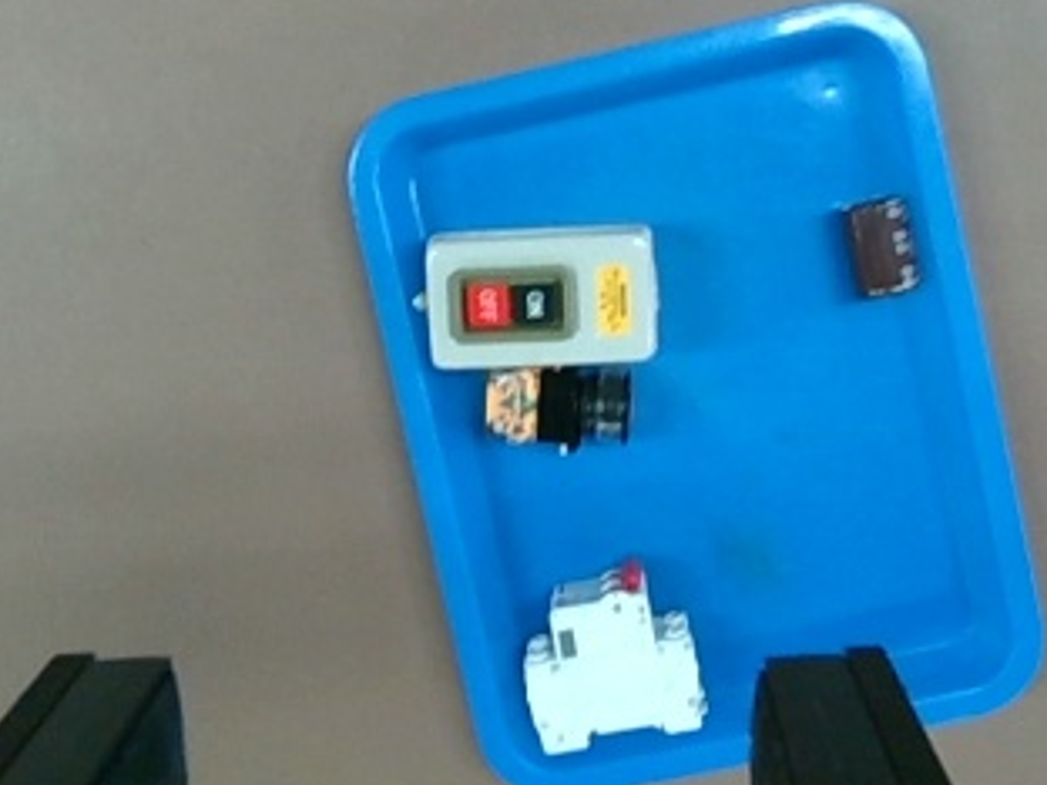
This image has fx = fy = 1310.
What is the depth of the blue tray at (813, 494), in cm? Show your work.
Real size ≈ 26.2 cm
Edge pixels: (413, 462), (984, 340)
Size in the image = √((984 - 413)² + (462 - 340)²) = 584 px
Depth = focal length · real size / size in the image = 1310 · 26.2 / 584 = 58.8 cm
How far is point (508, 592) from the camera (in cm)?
61.9
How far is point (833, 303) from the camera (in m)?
0.61
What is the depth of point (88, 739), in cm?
16.3
